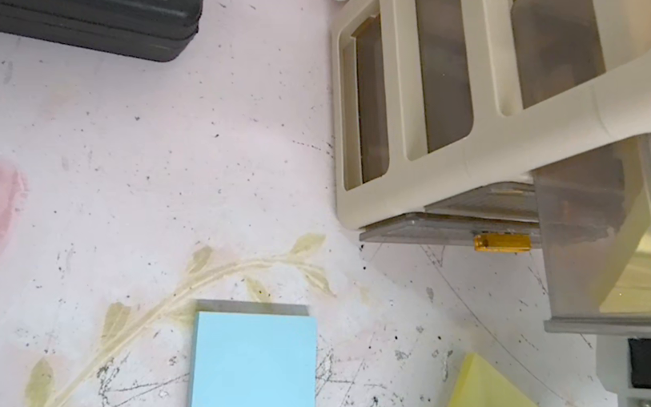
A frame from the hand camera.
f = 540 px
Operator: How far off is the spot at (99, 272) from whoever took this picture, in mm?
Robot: 312 mm
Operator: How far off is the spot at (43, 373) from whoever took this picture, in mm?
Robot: 292 mm
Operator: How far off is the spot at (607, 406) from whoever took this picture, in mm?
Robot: 480 mm
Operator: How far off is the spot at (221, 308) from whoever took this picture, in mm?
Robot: 340 mm
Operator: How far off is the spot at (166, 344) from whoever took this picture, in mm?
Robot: 321 mm
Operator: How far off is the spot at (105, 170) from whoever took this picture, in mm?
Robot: 323 mm
